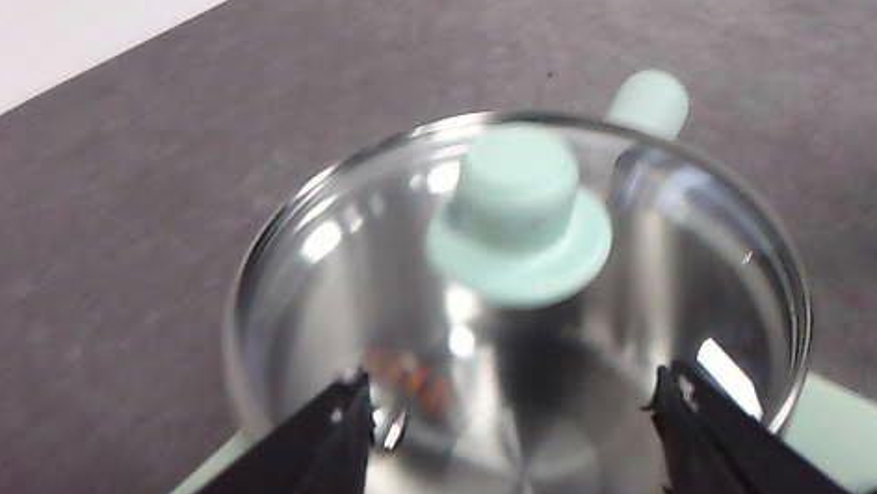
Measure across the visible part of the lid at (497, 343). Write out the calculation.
Real size ~ 15.9 cm
Opposite edges: (235, 405), (799, 272)
Apparent size = sqrt((799 - 235)**2 + (405 - 272)**2) = 579 px
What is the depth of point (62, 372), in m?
0.402
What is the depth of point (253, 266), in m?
0.248
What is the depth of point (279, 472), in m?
0.098
